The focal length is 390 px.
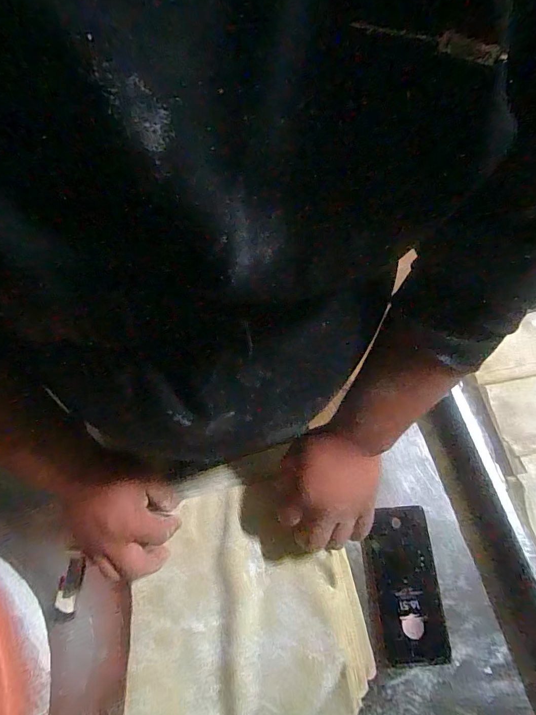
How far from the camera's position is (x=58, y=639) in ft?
1.476

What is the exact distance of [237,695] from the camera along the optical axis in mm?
399

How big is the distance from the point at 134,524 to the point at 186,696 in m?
0.184

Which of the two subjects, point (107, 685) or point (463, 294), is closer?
point (463, 294)

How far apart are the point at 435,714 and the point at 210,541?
302mm

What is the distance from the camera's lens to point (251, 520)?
451mm

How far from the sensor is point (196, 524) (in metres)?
0.459

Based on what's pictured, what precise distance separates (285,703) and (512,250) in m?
0.471

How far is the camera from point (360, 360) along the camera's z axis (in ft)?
1.265

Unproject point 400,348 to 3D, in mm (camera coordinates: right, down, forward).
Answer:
(123, -8, 360)

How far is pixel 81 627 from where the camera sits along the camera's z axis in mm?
465

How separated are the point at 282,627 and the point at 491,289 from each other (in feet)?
1.304

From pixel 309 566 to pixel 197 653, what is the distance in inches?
5.72

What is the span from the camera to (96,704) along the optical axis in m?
0.438

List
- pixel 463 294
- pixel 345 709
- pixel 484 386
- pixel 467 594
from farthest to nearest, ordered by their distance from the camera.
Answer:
pixel 484 386, pixel 467 594, pixel 345 709, pixel 463 294

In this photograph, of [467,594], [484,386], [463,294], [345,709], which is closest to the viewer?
[463,294]

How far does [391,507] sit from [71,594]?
1.310ft

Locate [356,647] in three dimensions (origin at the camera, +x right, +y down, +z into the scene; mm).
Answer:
(98, 320, 432)

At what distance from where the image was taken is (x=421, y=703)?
419 mm

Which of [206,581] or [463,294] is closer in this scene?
[463,294]

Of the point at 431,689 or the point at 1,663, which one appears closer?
the point at 1,663

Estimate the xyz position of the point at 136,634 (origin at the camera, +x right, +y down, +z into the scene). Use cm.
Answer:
(-13.9, 29.5, 42.1)

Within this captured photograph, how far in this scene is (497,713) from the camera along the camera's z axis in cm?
41.3
